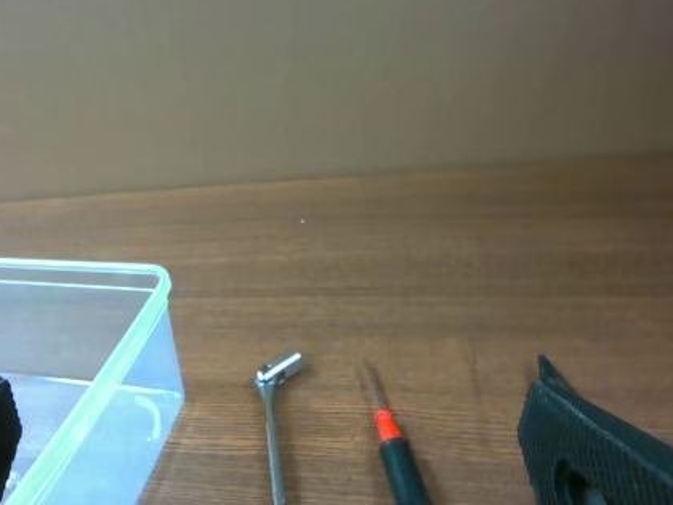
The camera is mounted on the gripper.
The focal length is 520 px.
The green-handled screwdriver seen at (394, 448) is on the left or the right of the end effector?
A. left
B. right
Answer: B
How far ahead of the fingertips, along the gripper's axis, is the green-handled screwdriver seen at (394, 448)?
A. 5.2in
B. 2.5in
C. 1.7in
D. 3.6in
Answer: A
